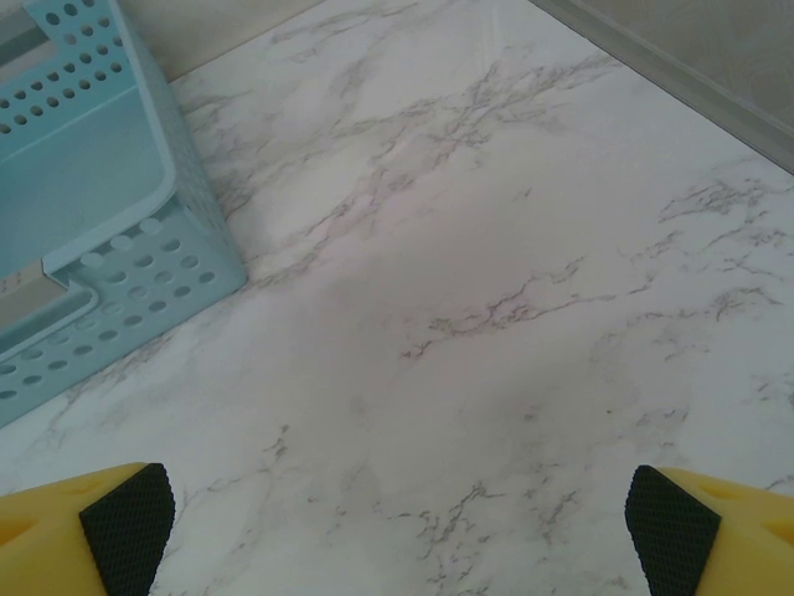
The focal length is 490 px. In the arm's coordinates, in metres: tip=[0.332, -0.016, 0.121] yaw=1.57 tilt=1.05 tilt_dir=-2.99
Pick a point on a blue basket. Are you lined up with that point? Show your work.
Blue basket: pixel (117, 247)
Going straight down, the gripper lands at: (475, 552)
Offset right in the picture ≈ -0.135 m
Offset up in the picture ≈ 0.113 m
Picture right, in the arm's axes = (cos(yaw), sin(yaw)) = (cos(1.57), sin(1.57)) = (0.001, 1.000)
Picture up, in the arm's axes = (-sin(yaw), cos(yaw)) = (-1.000, 0.001)
Move = offset right · picture right + offset up · picture up = -0.135 · (0.001, 1.000) + 0.113 · (-1.000, 0.001) = (-0.113, -0.135) m
Target = tip + move = (0.332, -0.016) + (-0.113, -0.135) = (0.219, -0.151) m
Length of the move = √((-0.113)² + (-0.135)²) = 0.176 m
Lined up (within 0.02 m)? 0.176 ≥ 0.02, so no
